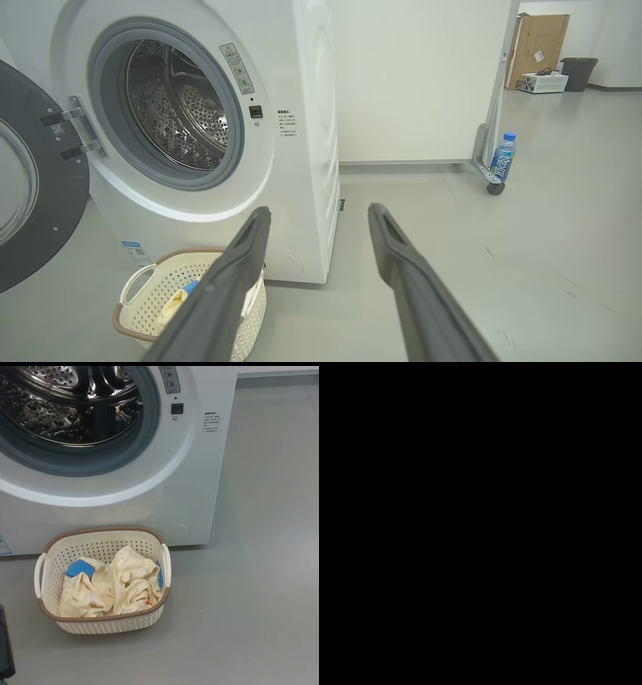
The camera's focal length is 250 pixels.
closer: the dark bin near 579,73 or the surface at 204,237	The surface at 204,237
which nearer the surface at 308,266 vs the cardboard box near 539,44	The surface at 308,266
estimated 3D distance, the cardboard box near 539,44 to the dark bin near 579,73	16.9 inches
